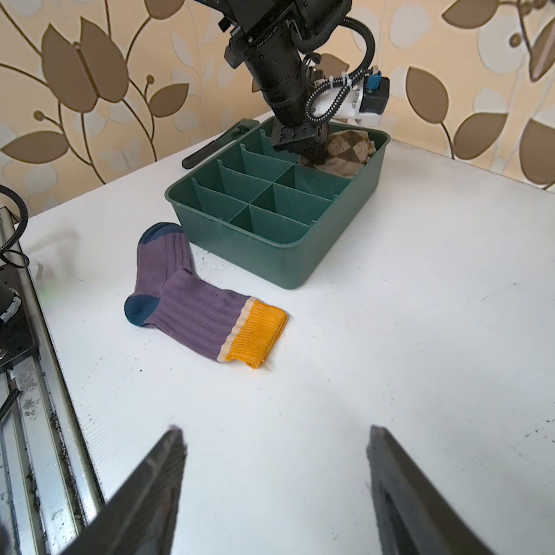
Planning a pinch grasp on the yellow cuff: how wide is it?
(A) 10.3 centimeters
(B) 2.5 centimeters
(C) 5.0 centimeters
C
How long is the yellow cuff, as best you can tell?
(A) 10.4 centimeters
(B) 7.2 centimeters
B
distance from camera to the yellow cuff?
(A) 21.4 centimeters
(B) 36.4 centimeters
B
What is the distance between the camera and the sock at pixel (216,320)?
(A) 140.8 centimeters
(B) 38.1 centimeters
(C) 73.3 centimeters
B
